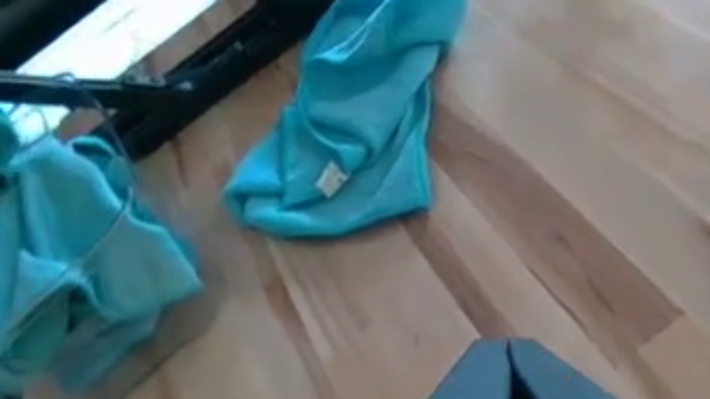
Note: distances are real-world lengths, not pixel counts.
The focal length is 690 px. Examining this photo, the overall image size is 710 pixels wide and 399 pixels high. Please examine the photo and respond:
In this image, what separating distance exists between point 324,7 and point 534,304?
0.39 metres

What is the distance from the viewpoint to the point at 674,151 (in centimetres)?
37.6

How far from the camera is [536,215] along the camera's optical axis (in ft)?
1.31

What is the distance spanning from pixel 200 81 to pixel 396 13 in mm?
226

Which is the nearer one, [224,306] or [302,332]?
[302,332]

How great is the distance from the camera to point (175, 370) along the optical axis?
0.48 m

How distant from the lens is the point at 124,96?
25.29 inches

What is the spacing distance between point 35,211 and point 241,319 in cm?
14.6

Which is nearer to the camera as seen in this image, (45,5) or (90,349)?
(90,349)

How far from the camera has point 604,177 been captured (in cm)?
39.1

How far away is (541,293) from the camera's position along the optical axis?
0.37m

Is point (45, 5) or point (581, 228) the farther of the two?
point (45, 5)

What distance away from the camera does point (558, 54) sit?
1.560 ft

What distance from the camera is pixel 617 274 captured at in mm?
349

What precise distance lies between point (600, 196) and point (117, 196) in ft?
1.00

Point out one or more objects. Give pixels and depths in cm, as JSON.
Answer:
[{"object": "basket", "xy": [52, 270], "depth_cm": 44.1}]

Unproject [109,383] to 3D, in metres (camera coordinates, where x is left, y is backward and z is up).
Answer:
(0.172, -0.508, -0.132)

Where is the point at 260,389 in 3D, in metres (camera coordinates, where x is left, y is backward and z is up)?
(0.057, -0.432, -0.118)
